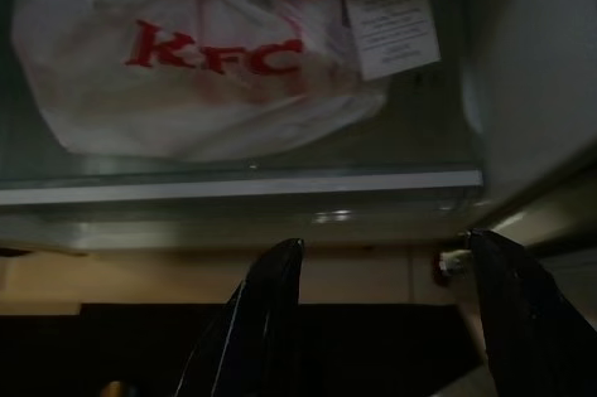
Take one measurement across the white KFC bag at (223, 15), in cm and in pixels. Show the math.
Real size ≈ 19.7 cm
Edge pixels: (12, 33), (343, 6)
Size in the image = √((343 − 12)² + (33 − 6)²) = 332 px
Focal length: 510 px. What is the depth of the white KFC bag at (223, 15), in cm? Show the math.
Depth = focal length × real size ÷ size in the image = 510 × 19.7 ÷ 332 = 30.3 cm
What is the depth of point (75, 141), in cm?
35.4
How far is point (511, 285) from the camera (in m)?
0.09
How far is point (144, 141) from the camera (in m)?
0.35
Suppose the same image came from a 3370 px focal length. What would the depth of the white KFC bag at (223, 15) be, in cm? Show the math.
Depth = focal length × real size ÷ size in the image = 3370 × 19.7 ÷ 332 = 200.0 cm
